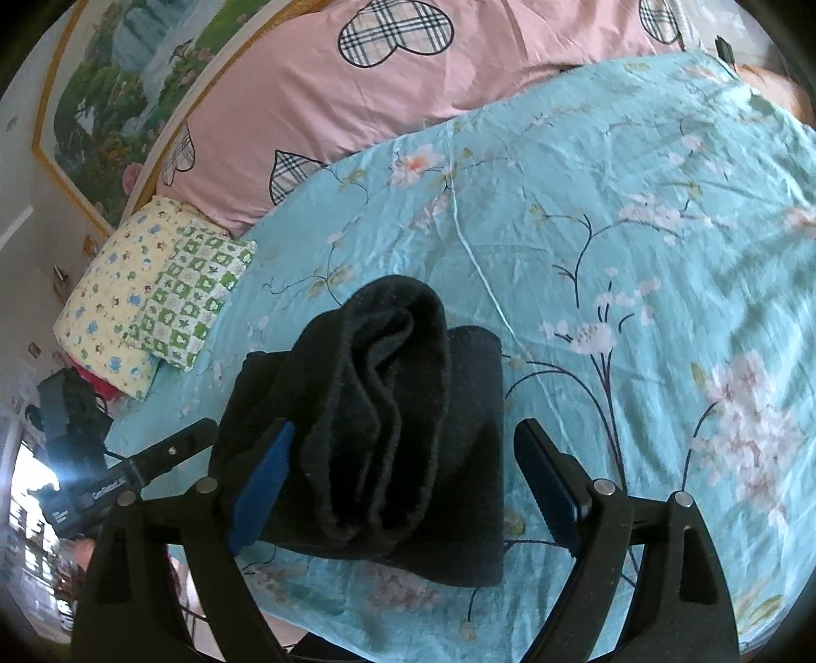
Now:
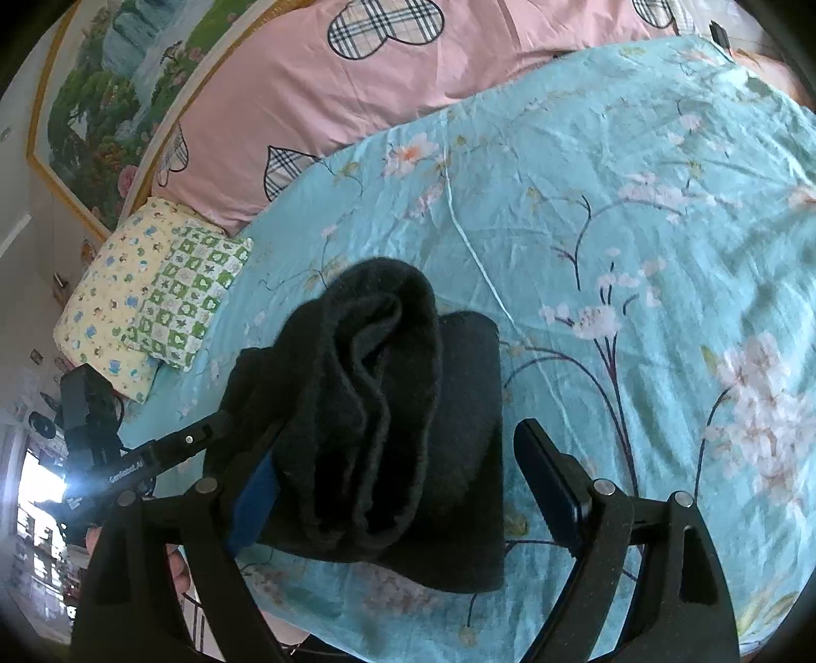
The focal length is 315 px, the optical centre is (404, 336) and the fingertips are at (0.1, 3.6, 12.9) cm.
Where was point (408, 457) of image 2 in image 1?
[419, 461]
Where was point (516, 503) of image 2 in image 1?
[515, 505]
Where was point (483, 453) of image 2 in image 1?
[486, 458]
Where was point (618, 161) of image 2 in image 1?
[619, 180]
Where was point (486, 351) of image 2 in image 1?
[490, 364]
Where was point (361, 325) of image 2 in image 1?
[375, 337]
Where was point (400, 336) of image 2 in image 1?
[410, 348]
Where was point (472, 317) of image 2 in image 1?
[477, 332]
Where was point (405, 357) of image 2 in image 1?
[416, 368]
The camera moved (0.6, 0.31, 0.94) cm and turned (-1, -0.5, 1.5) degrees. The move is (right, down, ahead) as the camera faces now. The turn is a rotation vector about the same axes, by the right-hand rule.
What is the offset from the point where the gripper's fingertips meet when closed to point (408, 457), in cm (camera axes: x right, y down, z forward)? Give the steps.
Match in image 1: (419, 461)
Lens distortion: small
Without the rotation = (419, 461) rotated by (1, 0.5, -1.5) degrees = (425, 454)
Parallax in x = 425 - 408 = 17 px
Pixels from centre = 425 - 404 = 21 px
Depth = (focal length × move right - pixels from centre × move ahead) / parallax = (315 × 0.6 - 21 × 0.94) / 17 = (189 - 19.74) / 17 = 169.26 / 17 = 10.0 cm
Right of the camera ≈ 0.1 cm
Down from the camera ≈ 4.0 cm
Offset = (right, down, depth) - fingertips = (0.1, 4.0, 10.0) - (0.1, 3.6, 12.9) = (0.0, 0.4, -2.9) cm
Between the fingers? maybe
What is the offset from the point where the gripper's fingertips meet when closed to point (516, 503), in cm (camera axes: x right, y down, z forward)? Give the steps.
Match in image 1: (515, 505)
Lens distortion: too large to triangulate
Depth ≈ 11.6 cm
Right of the camera ≈ 4.9 cm
Down from the camera ≈ 7.2 cm
Offset = (right, down, depth) - fingertips = (4.9, 7.2, 11.6) - (0.1, 3.6, 12.9) = (4.8, 3.6, -1.3) cm
Between the fingers? no
